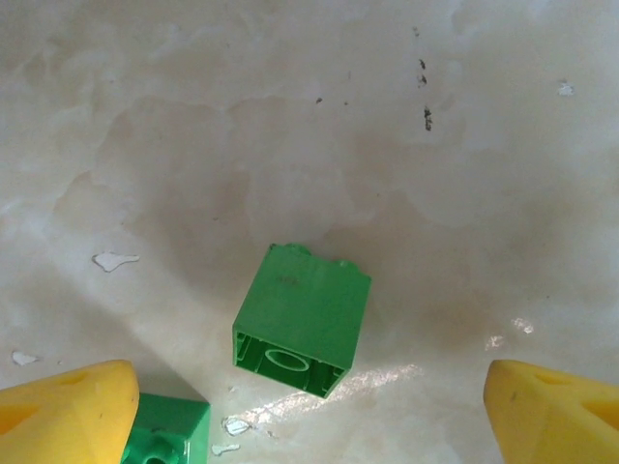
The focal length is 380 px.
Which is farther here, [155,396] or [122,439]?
[155,396]

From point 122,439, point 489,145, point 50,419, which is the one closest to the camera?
point 50,419

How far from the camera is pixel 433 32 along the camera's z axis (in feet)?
0.366

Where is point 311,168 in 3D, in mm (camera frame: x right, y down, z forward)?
(1, -21, 120)

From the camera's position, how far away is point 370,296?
123mm

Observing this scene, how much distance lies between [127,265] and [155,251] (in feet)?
0.038

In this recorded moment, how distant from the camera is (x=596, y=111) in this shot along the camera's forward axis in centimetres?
11.0

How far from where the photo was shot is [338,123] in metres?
0.117

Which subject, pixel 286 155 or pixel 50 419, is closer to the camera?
pixel 50 419

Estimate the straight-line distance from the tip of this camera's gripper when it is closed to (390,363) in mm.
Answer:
42

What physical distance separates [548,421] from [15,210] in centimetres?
16.5

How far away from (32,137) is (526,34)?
16.0 centimetres

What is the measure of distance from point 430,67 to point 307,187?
0.052m

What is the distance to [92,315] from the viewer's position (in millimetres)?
133

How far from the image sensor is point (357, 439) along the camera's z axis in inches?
5.12

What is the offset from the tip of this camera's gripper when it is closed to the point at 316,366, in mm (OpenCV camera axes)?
(1, 4, 20)

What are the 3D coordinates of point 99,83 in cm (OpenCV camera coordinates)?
(-6.9, -5.0, 12.3)

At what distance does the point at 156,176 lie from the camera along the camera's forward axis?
0.125 m

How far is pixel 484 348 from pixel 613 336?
39 mm

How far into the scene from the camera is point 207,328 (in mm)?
130

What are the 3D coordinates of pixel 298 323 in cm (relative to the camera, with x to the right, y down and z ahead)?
(-0.3, 2.3, 9.9)

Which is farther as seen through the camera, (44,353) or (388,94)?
(44,353)

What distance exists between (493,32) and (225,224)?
10.0cm

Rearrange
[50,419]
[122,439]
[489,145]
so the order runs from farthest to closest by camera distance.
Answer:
[489,145] > [122,439] > [50,419]

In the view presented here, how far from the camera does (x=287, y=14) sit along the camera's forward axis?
0.376 ft

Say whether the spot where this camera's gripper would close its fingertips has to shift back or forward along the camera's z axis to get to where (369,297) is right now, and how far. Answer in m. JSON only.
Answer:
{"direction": "forward", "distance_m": 0.030}

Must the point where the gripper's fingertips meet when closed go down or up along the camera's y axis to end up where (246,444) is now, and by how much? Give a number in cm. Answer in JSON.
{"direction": "down", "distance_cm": 3.9}
